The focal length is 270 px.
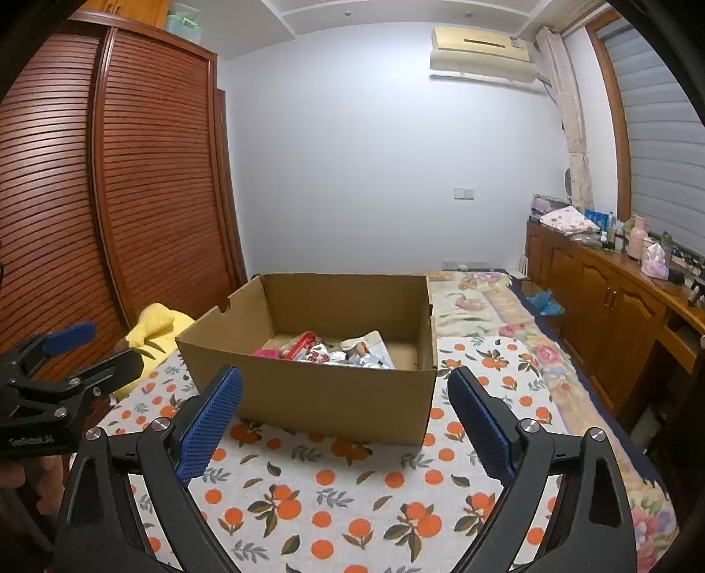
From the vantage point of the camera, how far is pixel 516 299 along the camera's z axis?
3.727ft

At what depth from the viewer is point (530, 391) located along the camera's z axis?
0.308 meters

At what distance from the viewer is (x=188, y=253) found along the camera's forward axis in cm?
104.6

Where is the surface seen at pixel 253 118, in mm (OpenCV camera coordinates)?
(-793, -1509, 1904)

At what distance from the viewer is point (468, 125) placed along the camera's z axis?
1666 mm

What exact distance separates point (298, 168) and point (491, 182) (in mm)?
1584

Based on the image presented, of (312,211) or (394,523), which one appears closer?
(394,523)

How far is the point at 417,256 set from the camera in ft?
7.194

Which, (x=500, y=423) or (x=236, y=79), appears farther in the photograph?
(x=236, y=79)

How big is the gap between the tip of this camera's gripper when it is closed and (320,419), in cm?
18.8

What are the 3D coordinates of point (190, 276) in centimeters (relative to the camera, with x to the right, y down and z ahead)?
(-68.1, -7.1, 105.8)

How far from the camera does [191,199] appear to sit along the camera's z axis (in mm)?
1034

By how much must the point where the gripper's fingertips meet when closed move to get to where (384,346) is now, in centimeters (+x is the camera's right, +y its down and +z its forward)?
(6.1, 5.0, 29.9)

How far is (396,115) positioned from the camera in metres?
1.746

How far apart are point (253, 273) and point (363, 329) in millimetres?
2243

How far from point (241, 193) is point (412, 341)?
225.5 cm

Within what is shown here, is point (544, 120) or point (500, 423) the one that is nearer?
point (500, 423)

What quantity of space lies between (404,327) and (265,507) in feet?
1.174

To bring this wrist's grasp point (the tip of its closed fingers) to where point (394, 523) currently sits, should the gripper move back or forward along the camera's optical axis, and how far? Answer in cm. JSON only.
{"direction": "forward", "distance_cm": 5.5}

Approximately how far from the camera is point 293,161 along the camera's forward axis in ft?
6.648

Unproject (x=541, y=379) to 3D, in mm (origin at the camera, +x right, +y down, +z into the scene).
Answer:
(300, 133, 320)

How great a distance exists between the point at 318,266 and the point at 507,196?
1740 millimetres

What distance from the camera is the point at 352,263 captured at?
91.03 inches

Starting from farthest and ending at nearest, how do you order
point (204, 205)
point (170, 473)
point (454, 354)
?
point (204, 205)
point (454, 354)
point (170, 473)

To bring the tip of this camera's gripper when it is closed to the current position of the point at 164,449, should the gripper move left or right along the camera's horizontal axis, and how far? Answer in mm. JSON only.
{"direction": "left", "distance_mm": 54}

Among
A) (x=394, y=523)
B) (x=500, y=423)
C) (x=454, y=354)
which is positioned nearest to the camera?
(x=500, y=423)

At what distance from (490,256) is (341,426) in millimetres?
2227
